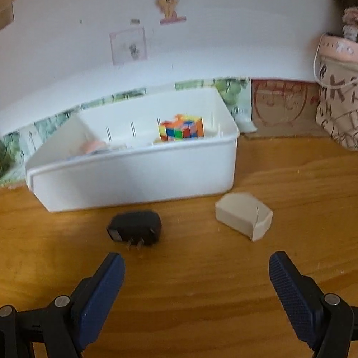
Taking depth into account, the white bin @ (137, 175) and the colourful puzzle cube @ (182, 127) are 124 mm apart.
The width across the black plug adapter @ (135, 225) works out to 39 mm.
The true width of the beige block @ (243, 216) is 44 mm.
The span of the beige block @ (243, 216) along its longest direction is 63 mm.
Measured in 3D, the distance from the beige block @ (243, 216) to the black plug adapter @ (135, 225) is 114 mm.
